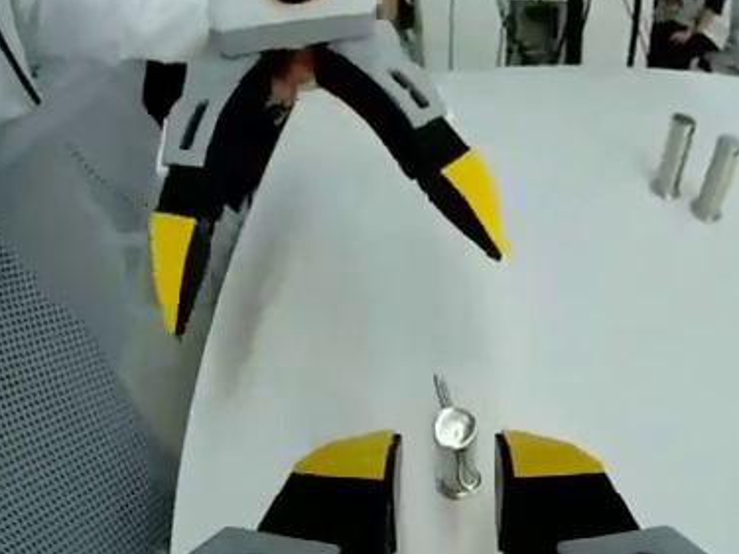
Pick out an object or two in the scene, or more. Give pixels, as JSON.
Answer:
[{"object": "pin", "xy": [456, 458]}]

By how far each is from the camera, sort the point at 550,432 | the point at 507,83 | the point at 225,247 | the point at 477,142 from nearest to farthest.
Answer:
the point at 550,432
the point at 225,247
the point at 477,142
the point at 507,83

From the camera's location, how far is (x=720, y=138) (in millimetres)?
193

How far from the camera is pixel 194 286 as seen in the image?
15.2 cm

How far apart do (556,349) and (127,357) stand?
239 millimetres

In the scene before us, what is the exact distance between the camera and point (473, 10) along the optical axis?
5.714 feet

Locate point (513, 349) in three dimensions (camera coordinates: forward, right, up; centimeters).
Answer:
(19.7, 7.0, -3.7)

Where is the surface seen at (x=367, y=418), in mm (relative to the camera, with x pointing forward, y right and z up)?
(186, -2, -66)

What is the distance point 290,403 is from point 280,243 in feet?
0.41

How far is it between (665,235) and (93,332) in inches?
14.23

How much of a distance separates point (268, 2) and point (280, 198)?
198 millimetres

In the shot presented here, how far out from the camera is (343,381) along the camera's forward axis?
203 mm

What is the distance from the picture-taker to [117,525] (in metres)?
0.17

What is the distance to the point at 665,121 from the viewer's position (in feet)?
1.09

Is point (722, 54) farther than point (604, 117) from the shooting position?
Yes

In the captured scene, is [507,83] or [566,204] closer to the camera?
[566,204]

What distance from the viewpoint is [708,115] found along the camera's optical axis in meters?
0.34

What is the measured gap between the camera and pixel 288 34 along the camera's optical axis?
0.529 feet
